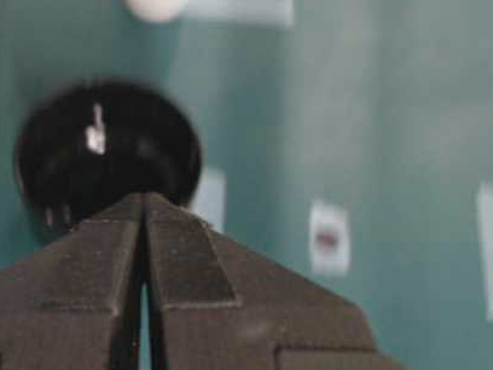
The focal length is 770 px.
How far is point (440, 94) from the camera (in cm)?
38.5
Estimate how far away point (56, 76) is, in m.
0.381
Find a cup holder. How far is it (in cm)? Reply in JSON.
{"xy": [108, 150], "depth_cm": 35.3}
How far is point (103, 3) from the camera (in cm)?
40.0
